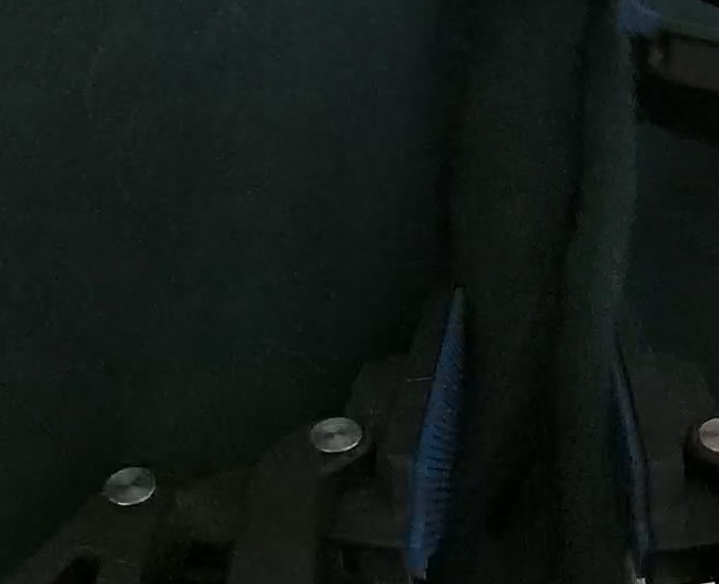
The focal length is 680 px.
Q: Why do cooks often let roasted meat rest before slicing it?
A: Resting helps the meat keep more of its juices when it is cut.
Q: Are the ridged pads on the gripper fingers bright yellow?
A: No, the ridged pads are blue.
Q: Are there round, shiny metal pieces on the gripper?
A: Yes, round silver metal pieces can be seen on the gripper.
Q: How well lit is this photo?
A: Very dimly lit
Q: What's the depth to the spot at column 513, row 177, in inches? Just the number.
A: 4.5
